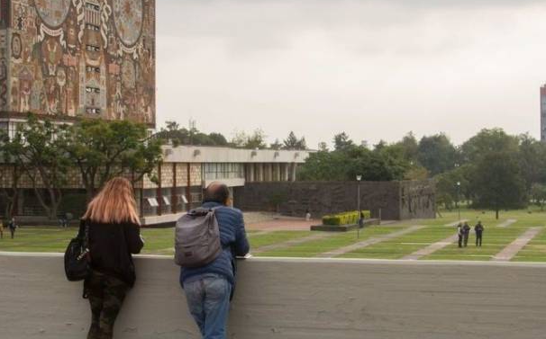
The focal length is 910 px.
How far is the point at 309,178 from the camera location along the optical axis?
256 feet

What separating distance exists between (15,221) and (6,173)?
138 inches

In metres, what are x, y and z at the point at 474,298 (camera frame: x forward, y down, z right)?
(5.66, 0.80, 1.25)

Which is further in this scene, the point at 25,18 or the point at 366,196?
the point at 366,196

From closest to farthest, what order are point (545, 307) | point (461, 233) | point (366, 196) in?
point (545, 307)
point (461, 233)
point (366, 196)

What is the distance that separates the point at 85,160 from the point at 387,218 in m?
26.1

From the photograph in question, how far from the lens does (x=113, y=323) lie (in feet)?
20.2

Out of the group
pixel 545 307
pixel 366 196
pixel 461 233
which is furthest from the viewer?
pixel 366 196

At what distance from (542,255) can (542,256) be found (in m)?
0.29

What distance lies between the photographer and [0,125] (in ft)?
163

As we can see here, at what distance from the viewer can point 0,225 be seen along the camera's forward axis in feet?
137

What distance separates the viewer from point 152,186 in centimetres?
5459

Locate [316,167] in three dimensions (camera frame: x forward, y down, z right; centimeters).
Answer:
(7796, -16, 376)

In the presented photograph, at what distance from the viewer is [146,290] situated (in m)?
6.18

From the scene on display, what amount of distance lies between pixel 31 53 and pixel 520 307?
47478mm

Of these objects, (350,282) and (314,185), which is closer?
(350,282)

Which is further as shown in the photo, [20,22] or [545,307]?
[20,22]

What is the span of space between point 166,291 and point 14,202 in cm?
4779

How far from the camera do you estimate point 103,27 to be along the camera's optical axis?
56082mm

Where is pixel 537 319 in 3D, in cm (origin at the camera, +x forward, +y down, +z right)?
(554, 91, 161)

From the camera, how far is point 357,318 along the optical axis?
584cm

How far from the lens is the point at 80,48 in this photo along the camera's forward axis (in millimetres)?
53970

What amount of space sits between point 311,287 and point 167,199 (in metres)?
51.4
